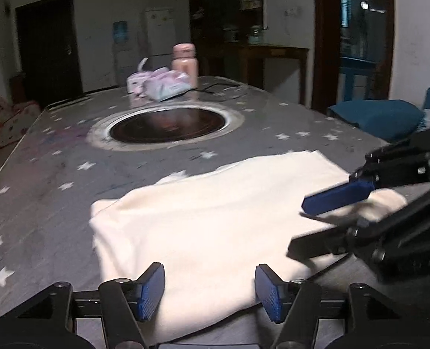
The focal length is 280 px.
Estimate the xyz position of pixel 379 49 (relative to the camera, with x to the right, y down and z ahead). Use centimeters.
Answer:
(224.5, -177.7, 303.7)

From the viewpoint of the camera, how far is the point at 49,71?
384.2cm

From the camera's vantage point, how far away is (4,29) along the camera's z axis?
2.86m

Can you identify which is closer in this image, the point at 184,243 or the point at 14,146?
the point at 184,243

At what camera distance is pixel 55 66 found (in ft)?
12.70

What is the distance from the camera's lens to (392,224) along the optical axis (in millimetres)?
117

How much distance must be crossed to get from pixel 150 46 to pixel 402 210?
4651 mm

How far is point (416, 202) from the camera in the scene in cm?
11.5

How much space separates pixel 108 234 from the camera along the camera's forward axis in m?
0.21

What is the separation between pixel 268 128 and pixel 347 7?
3.66m

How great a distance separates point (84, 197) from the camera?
0.983ft

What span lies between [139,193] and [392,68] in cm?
211.0

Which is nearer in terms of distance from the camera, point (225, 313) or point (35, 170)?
point (225, 313)

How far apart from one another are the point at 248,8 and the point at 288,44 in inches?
39.88

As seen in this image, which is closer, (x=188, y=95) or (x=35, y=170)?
(x=35, y=170)

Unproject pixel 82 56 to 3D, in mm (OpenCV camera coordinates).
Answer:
(-2225, -2076, 4044)

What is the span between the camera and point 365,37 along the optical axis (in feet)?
10.36
